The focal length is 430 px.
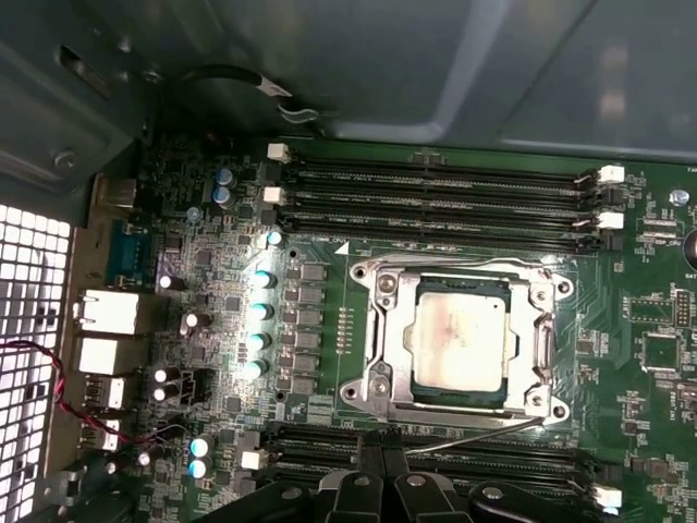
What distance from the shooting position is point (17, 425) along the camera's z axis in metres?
0.153

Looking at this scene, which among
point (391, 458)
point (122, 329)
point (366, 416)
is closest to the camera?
point (391, 458)

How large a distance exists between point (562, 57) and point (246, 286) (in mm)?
154

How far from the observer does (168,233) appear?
0.209 meters

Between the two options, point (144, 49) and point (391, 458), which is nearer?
point (391, 458)

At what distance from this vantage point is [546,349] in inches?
7.49

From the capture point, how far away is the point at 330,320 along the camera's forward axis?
201mm

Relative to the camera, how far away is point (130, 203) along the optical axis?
0.185 m

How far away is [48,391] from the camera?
166mm

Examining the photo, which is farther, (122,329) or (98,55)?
(122,329)

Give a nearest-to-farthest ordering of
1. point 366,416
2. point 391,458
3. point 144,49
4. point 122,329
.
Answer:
point 391,458, point 144,49, point 122,329, point 366,416

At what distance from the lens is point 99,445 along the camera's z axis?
7.29 inches

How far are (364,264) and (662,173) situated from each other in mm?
148

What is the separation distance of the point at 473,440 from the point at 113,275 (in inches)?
7.07

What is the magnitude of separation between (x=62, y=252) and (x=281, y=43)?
116 millimetres

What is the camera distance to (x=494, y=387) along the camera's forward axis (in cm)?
18.8

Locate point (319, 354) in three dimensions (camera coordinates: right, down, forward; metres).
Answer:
(-0.013, 0.040, 0.200)

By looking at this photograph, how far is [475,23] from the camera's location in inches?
4.90

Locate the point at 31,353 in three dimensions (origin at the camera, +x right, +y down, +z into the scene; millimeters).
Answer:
(-116, 31, 157)

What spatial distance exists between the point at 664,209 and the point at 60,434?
282 millimetres

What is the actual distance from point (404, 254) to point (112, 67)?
0.445 feet

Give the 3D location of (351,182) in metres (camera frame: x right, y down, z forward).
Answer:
(0.002, -0.040, 0.204)

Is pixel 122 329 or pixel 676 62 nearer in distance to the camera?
pixel 676 62
